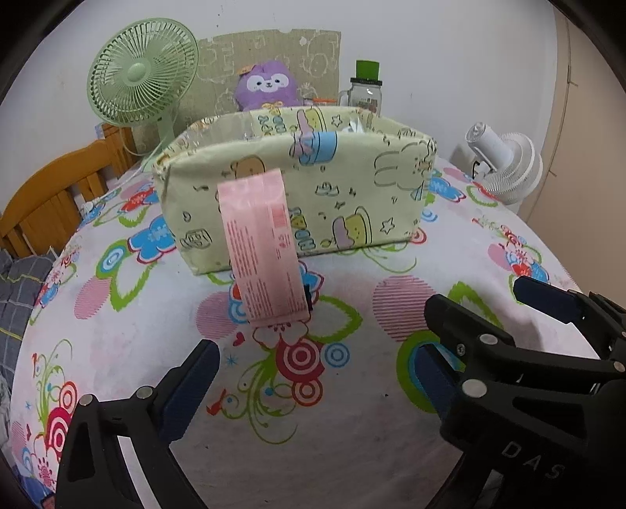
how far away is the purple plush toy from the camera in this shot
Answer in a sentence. From where the picture was taken, the purple plush toy is about 381mm away.
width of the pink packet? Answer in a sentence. The breadth of the pink packet is about 38mm.
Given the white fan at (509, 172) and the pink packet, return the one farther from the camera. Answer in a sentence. In terms of distance to the camera, between the white fan at (509, 172) and the pink packet the larger belongs to the white fan.
